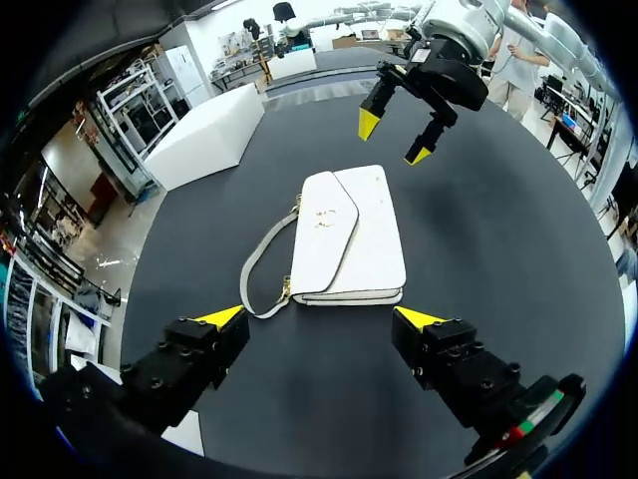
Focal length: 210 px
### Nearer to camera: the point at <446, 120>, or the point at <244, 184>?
the point at <446, 120>

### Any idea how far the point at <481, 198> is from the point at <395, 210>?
19.0 centimetres

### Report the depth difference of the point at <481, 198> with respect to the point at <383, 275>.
9.2 centimetres

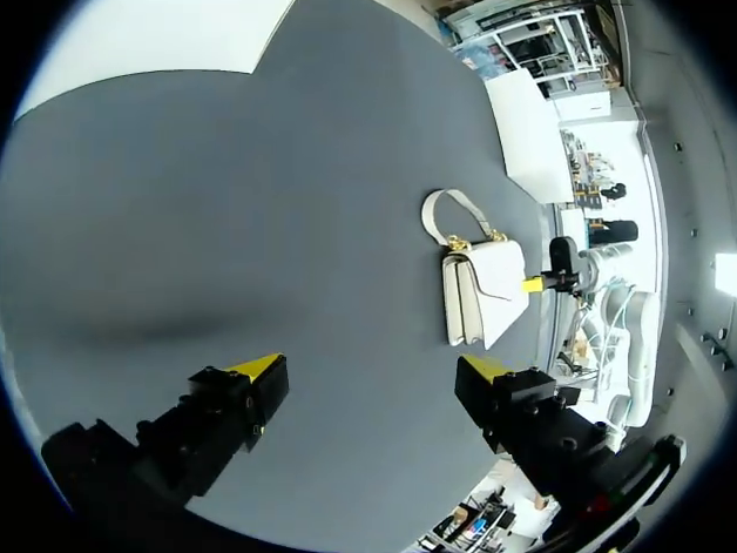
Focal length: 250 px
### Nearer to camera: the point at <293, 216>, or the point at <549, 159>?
the point at <293, 216>

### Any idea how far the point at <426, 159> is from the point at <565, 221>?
151.8 centimetres

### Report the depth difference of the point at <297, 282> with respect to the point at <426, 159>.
-10.5 centimetres

